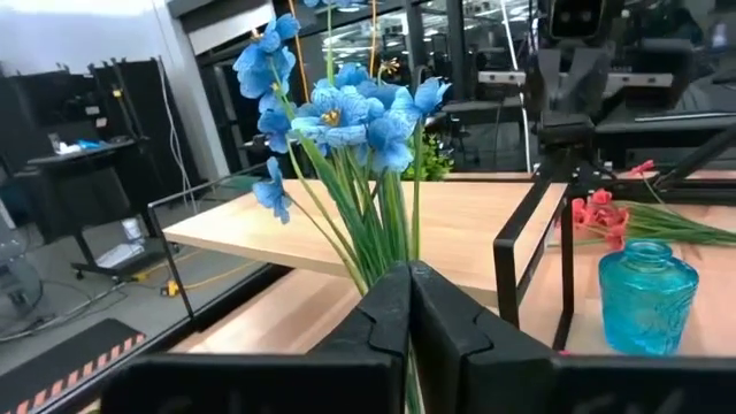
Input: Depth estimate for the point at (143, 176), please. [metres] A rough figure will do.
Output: From where the picture was taken, the point at (143, 176) is about 3.58 m away.
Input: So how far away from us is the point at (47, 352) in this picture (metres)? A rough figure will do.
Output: The range from the camera to the point at (47, 352) is 2.02 m.
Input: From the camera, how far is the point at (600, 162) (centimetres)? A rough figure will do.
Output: The point at (600, 162) appears at a camera distance of 77 cm.
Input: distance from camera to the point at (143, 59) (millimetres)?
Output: The point at (143, 59) is at a depth of 3885 mm.
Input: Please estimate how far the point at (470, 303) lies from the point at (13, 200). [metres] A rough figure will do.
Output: The vector from the point at (470, 303) to the point at (13, 200) has a length of 4.06 m.
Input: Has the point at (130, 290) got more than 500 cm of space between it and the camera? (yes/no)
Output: No.
